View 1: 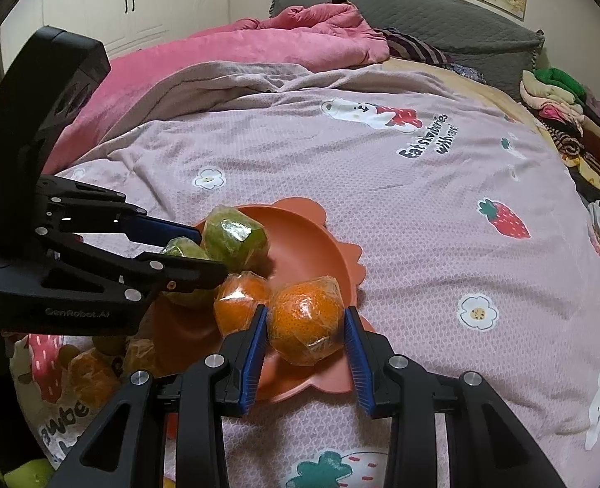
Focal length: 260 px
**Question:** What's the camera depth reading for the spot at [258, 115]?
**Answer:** about 13.0 inches

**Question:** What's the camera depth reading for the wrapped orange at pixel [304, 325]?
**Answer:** about 4.0 inches

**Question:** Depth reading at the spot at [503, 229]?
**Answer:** about 8.0 inches

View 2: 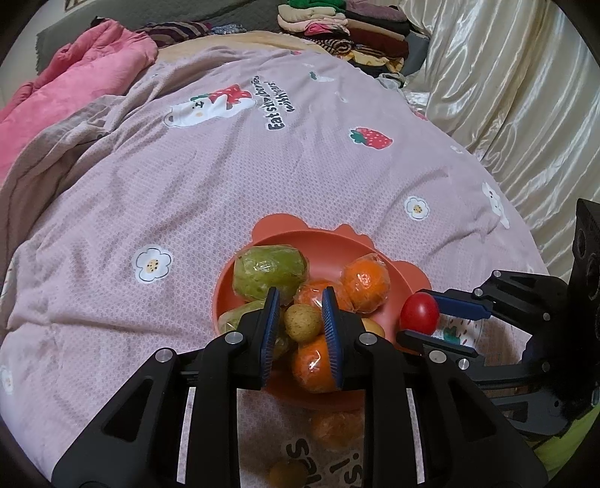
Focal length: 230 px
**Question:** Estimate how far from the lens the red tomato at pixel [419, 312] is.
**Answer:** about 5.1 inches

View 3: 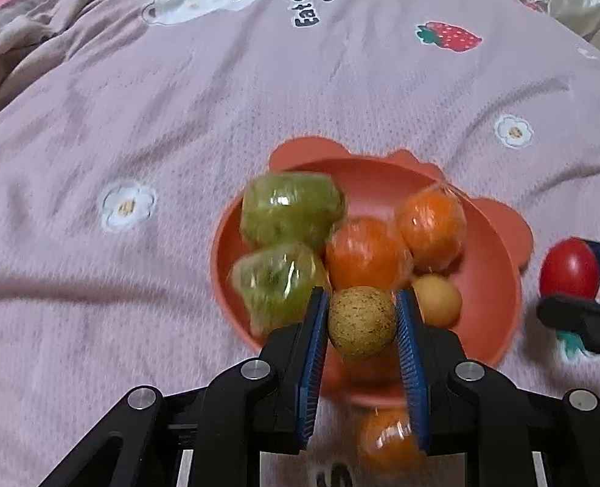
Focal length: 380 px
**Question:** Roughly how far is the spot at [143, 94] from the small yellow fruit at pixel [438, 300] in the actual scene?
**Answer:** about 9.2 inches

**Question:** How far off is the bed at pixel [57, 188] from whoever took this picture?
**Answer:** about 7.7 inches

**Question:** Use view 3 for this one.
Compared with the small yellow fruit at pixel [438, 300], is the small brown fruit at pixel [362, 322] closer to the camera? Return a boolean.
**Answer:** true

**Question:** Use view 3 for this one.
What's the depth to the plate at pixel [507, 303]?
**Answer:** about 6.3 inches

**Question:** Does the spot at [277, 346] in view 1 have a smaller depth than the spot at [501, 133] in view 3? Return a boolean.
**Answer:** true

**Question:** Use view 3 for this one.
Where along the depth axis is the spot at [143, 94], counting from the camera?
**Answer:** about 9.3 inches

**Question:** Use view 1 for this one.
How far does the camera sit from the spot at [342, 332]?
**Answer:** about 4.2 inches

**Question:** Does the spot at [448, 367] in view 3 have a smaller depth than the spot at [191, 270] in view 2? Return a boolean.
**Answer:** true

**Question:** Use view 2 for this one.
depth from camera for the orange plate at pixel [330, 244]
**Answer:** about 7.5 inches

